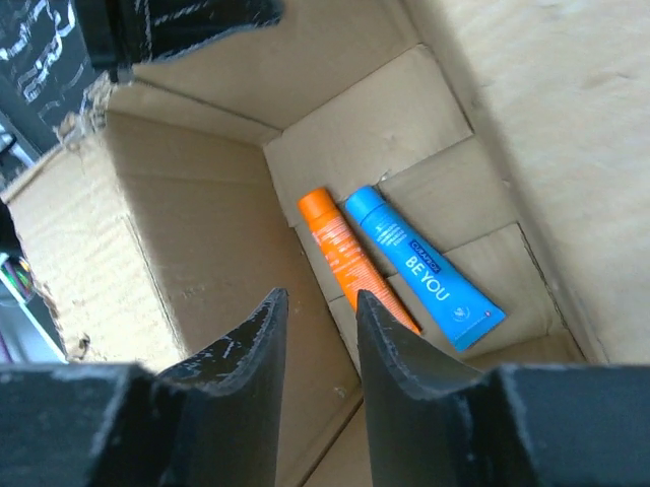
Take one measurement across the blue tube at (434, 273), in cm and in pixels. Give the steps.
Real size ≈ 14.7 cm
Edges: (366, 187), (482, 334)
Size in the image = √((482 - 366)² + (334 - 187)²) = 187 px
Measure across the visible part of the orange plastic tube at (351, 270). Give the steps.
Real size ≈ 3.2 cm
Edges: (337, 280), (369, 259)
Size in the image = √((369 - 337)² + (280 - 259)²) = 38 px
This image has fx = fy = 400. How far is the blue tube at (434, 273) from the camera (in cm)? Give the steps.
Depth = focal length · real size / size in the image = 400 · 14.7 / 187 = 31.4 cm
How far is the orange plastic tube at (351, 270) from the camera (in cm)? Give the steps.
Depth = focal length · real size / size in the image = 400 · 3.2 / 38 = 33.7 cm
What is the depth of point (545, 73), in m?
0.13
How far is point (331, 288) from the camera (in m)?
0.35
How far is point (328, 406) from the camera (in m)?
0.31
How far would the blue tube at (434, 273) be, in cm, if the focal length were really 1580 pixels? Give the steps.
Depth = focal length · real size / size in the image = 1580 · 14.7 / 187 = 124.2 cm
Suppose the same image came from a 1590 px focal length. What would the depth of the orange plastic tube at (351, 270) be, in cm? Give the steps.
Depth = focal length · real size / size in the image = 1590 · 3.2 / 38 = 133.9 cm
